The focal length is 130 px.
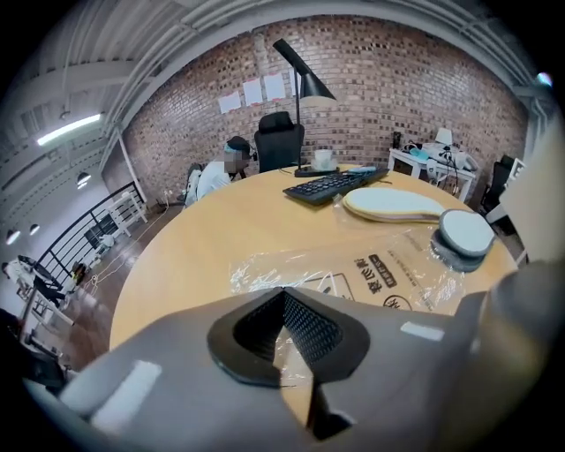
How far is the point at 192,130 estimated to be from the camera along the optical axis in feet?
5.22

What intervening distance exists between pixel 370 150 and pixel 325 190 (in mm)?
1551

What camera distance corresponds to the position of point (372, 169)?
1.345 ft

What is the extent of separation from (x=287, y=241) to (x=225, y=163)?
3.491 feet

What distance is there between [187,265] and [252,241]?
5.38 inches

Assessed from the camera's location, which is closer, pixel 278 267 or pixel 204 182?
pixel 278 267

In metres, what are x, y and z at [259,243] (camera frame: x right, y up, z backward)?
(-0.043, -0.035, -0.243)

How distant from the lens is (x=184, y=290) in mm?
174

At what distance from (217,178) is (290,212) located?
0.90 metres

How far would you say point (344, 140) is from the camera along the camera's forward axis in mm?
1311

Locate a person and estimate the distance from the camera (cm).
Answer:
(221, 172), 97.0 cm

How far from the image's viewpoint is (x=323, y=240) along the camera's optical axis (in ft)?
0.74

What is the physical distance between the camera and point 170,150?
6.142 feet

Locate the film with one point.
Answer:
[352,274]

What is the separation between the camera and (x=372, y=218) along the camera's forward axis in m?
0.24

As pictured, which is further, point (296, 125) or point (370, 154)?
point (370, 154)

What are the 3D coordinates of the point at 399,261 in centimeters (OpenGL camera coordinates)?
(17.8, -5.7, -16.1)

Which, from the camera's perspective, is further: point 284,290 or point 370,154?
point 370,154

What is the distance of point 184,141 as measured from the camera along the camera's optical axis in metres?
1.73
